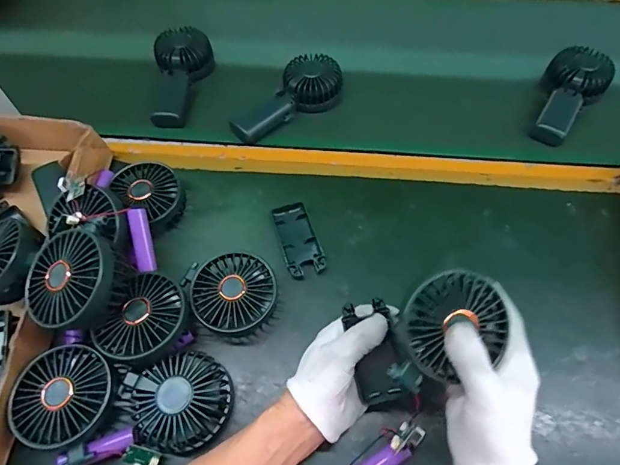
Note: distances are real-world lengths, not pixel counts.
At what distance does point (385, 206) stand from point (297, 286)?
0.152 meters

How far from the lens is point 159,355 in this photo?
1.236 ft

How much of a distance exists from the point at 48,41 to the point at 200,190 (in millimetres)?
443

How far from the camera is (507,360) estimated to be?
0.316 m

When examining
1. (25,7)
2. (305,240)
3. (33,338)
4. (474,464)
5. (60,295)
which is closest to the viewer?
(474,464)

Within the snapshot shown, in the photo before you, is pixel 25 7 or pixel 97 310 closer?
pixel 97 310

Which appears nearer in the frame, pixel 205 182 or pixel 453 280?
pixel 453 280

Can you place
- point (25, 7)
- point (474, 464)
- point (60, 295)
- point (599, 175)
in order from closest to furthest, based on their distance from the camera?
point (474, 464), point (60, 295), point (599, 175), point (25, 7)

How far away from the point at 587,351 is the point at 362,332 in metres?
0.257

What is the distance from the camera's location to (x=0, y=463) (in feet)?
1.175

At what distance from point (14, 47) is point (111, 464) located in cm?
67.6

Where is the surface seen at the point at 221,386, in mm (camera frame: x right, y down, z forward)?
(-84, 146, 385)

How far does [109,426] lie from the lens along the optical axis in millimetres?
385

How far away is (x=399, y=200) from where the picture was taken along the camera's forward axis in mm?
513

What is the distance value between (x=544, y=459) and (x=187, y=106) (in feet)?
1.936

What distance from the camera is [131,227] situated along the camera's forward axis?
40.9 centimetres

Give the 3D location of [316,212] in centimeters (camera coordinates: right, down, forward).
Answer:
(0.8, -2.5, 49.4)

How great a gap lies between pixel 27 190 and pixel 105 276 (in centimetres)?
25.9

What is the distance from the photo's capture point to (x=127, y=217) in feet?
1.348

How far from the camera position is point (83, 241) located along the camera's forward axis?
362mm

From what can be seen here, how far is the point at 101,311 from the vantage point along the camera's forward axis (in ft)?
1.176

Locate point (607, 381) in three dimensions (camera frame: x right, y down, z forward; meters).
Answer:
(0.300, 0.150, 0.409)

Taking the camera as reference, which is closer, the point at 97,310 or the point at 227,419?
the point at 97,310
